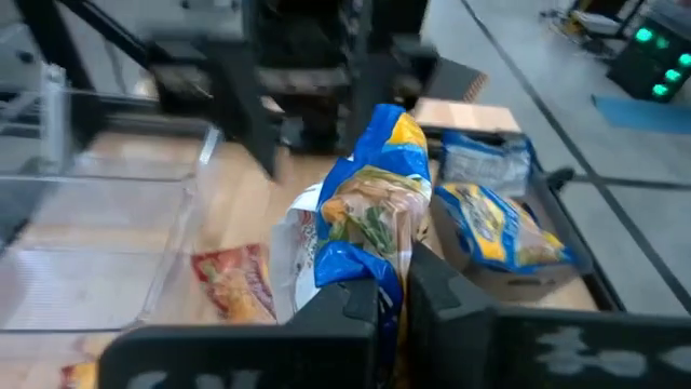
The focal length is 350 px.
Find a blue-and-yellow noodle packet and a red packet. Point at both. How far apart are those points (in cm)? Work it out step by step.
Blue-and-yellow noodle packet: at (507, 244), depth ≈ 36.9 cm
Red packet: at (231, 270), depth ≈ 37.1 cm
Offset in the image plane ≈ 29.4 cm
Depth offset = 37.1 - 36.9 = 0.2 cm
Straight-line distance = √(offset in the image plane² + depth offset²) = √(29.4² + 0.2²) = 29.4 cm
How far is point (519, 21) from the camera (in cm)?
354.1
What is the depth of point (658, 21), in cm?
260.0
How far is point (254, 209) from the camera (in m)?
0.478
